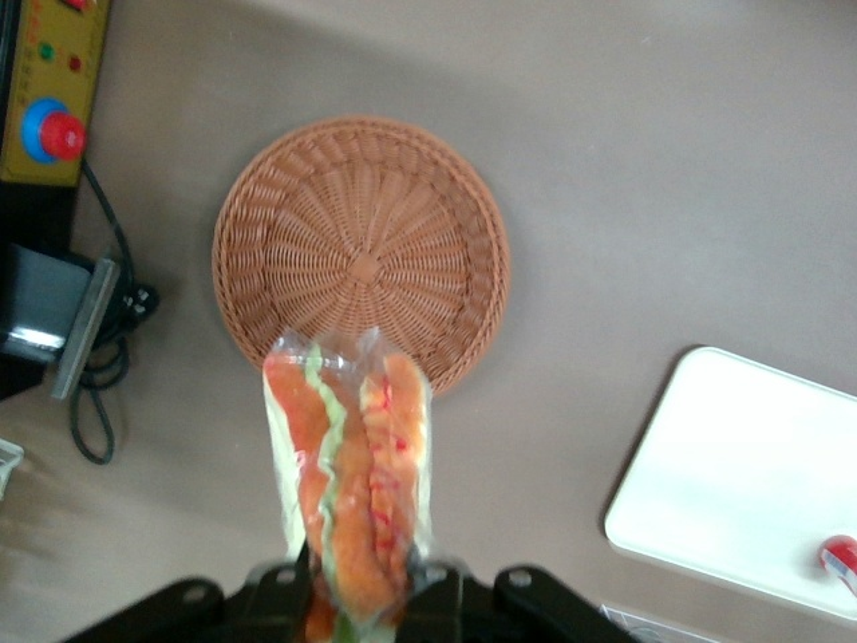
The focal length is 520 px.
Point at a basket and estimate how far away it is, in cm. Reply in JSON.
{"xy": [362, 255], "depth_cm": 53.8}
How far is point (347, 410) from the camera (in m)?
0.143
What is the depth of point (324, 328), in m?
0.559
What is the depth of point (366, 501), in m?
0.119
